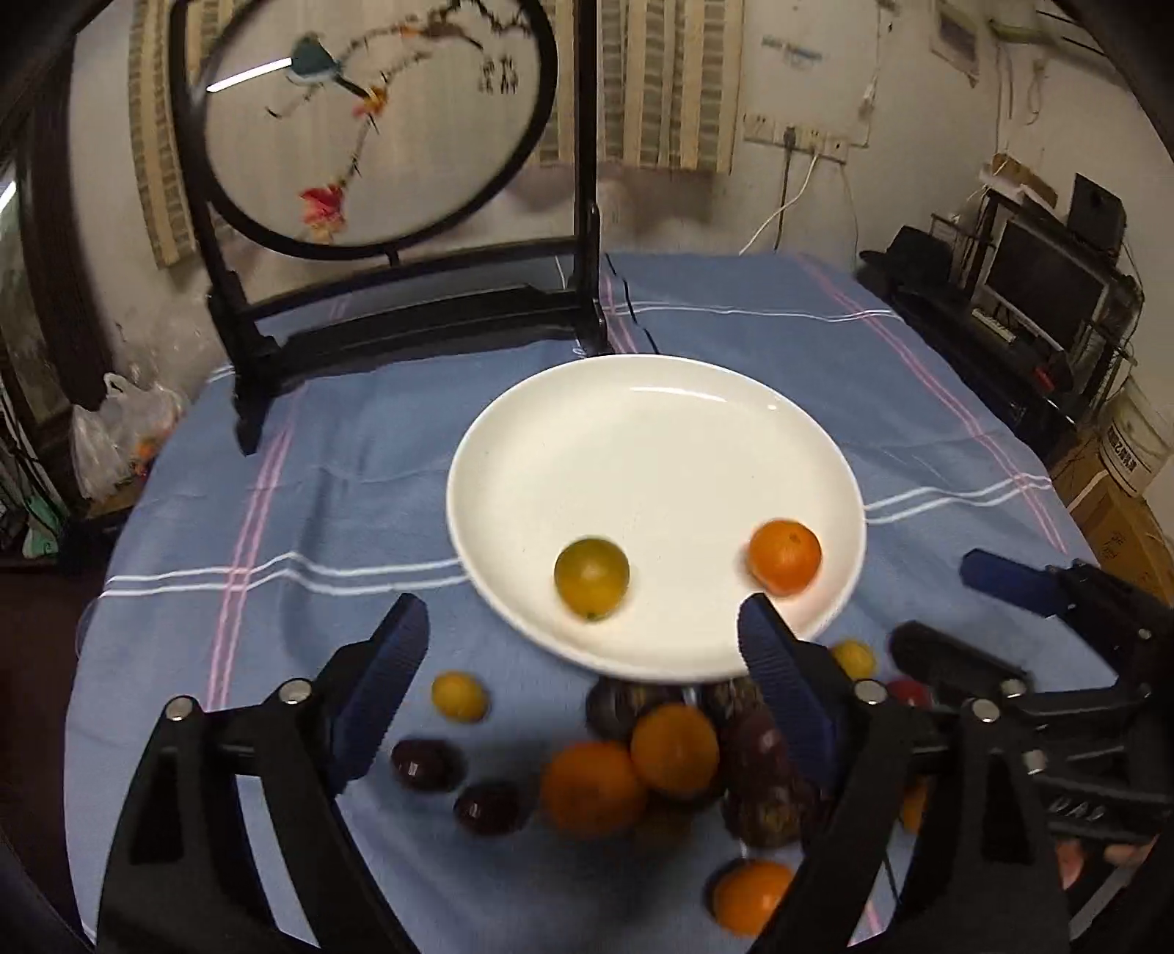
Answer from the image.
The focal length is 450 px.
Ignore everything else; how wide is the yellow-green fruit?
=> I'd put it at 36mm.
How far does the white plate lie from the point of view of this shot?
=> Depth: 337mm.
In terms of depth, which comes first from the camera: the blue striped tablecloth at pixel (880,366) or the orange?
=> The orange is closest.
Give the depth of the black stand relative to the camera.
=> Approximately 234mm.
